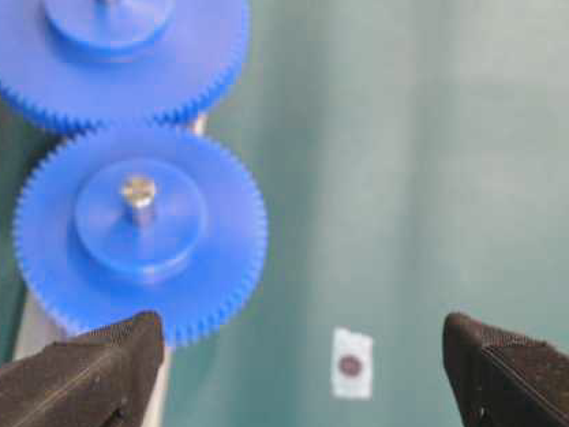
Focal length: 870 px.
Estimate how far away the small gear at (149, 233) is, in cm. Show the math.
Physical size ≈ 9.9 cm
Edges: (15, 215), (265, 249)
Size in the image = √((265 − 15)² + (249 − 215)²) = 252 px
Distance = focal length × physical size / size in the image = 870 × 9.9 / 252 = 34.2 cm
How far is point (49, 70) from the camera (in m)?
0.367
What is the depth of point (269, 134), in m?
0.449
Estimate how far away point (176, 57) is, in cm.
37.4
